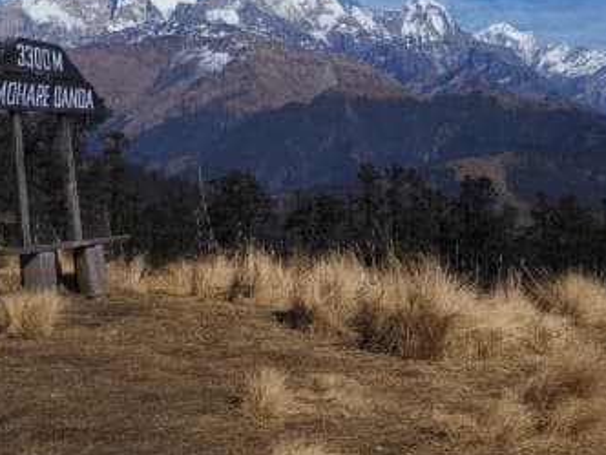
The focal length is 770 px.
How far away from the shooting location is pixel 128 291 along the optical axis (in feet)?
42.5

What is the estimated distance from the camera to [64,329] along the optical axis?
10082 millimetres

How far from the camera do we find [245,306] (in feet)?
38.3

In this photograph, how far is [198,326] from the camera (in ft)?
33.5

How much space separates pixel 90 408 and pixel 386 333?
11.2 ft

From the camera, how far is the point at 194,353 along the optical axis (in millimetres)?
8846

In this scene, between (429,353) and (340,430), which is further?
(429,353)

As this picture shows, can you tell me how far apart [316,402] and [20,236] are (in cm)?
721

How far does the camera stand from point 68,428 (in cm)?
644

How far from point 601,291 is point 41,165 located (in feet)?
102

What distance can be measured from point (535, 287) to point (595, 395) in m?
5.54

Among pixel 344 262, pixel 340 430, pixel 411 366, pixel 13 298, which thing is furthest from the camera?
pixel 344 262

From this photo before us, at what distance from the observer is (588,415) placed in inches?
232

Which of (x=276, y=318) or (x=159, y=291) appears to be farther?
(x=159, y=291)

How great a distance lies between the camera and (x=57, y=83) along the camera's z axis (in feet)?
44.3

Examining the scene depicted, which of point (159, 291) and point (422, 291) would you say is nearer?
point (422, 291)

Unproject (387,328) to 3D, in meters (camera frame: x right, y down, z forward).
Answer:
(0.98, 1.14, 8.87)

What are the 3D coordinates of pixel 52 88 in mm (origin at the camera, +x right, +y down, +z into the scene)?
(-4219, -2355, 13365)

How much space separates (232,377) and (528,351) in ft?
10.9

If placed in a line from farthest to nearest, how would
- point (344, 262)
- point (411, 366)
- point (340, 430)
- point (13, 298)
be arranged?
point (344, 262) → point (13, 298) → point (411, 366) → point (340, 430)

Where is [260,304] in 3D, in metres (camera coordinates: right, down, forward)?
(-0.62, 1.14, 11.76)

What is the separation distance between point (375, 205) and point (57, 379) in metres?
66.4

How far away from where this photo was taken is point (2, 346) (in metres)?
9.27
